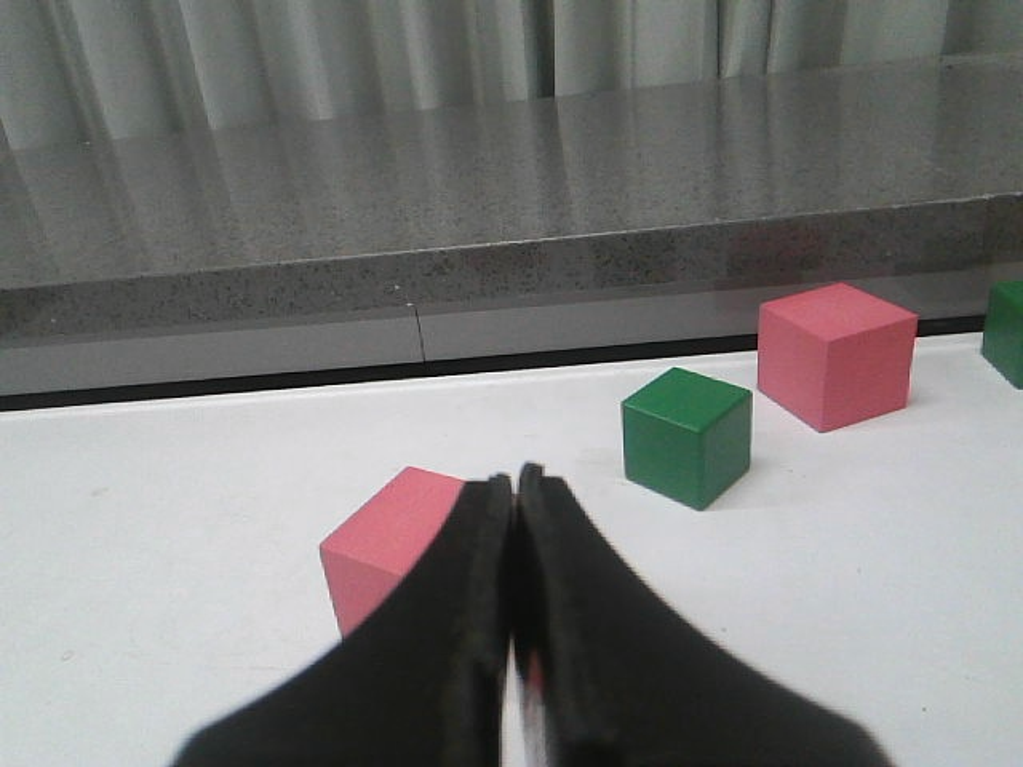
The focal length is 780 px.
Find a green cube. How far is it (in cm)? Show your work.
Pixel: (688, 424)
Opposite edges: (622, 418), (748, 456)
Size in pixels = √((748 − 622)² + (456 − 418)²) = 132 px
Physical size ≈ 7.0 cm
Distance = focal length × physical size ÷ size in pixels = 780 × 7.0 ÷ 132 = 41.4 cm
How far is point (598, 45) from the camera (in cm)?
104.9
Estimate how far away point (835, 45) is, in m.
1.060
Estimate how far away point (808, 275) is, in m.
0.522
